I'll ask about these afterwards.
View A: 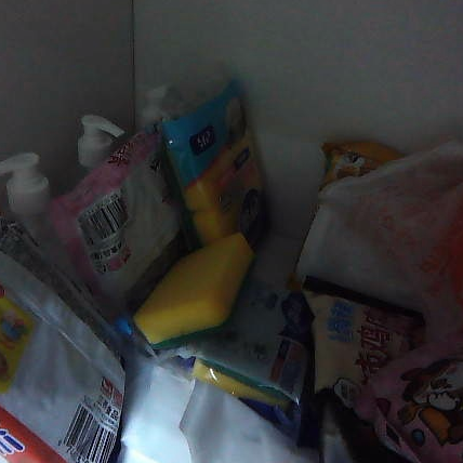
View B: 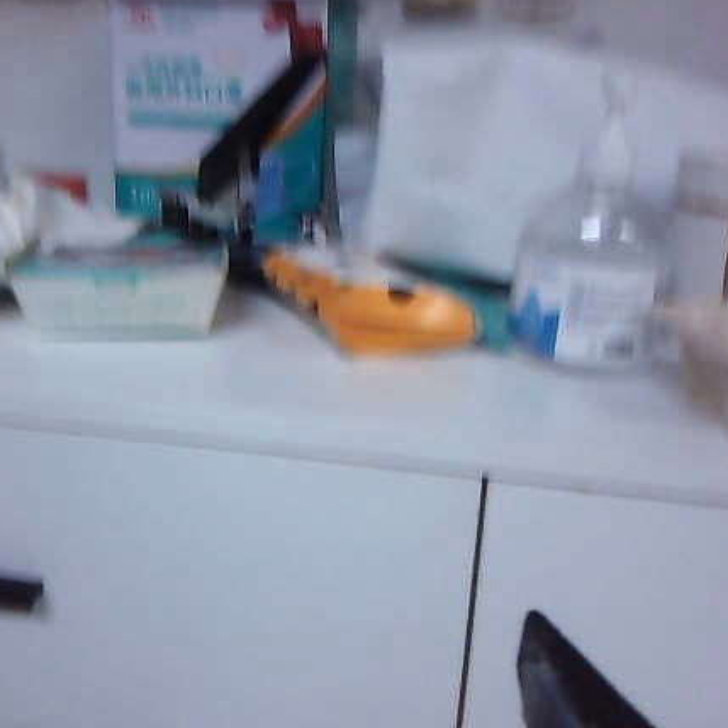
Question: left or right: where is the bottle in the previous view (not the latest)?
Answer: Left.

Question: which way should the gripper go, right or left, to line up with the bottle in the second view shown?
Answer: Right.

